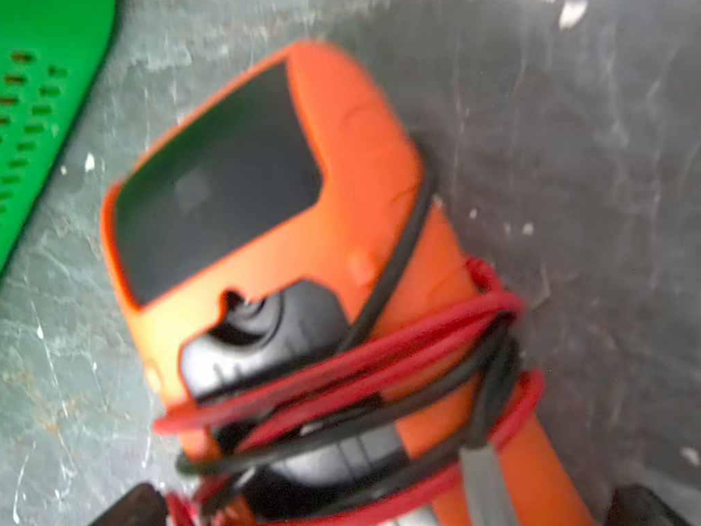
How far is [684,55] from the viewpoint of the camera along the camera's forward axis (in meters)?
0.086

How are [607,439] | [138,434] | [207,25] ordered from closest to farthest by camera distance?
[607,439]
[207,25]
[138,434]

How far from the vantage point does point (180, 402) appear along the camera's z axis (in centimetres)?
9.5

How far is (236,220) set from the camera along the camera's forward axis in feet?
0.284

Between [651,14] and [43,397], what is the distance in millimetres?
255

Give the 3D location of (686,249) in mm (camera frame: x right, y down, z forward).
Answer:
(71, -3, 91)

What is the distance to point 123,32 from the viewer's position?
165 millimetres

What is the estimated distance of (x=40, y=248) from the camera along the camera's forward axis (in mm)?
205

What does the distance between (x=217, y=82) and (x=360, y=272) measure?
96 millimetres

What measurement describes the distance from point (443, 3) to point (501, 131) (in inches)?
1.31

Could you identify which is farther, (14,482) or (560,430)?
(14,482)

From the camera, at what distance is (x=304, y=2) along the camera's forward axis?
128 mm

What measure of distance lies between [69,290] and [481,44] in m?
0.180

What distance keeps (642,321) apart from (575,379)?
20 millimetres

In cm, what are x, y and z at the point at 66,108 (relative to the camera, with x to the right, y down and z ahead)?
(-9.7, -5.0, 16.9)

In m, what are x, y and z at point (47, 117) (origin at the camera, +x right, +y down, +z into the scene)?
(-0.101, -0.046, 0.166)

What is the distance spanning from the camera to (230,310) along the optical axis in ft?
0.292

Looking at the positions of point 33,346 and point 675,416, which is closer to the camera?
point 675,416

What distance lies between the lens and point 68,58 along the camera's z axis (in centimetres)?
15.5

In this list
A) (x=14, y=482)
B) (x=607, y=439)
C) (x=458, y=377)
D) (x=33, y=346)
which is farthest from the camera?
(x=14, y=482)

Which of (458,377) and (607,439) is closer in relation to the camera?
(458,377)

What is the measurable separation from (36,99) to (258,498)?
0.454 ft

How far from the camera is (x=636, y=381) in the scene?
0.325 ft
